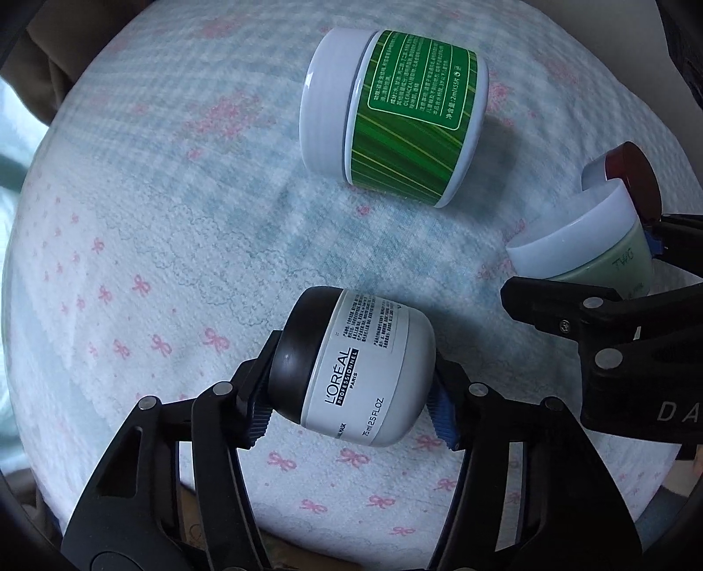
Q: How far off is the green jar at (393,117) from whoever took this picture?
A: Around 0.065 m.
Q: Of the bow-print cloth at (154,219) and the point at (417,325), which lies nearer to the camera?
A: The point at (417,325).
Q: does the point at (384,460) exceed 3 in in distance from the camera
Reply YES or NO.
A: YES.
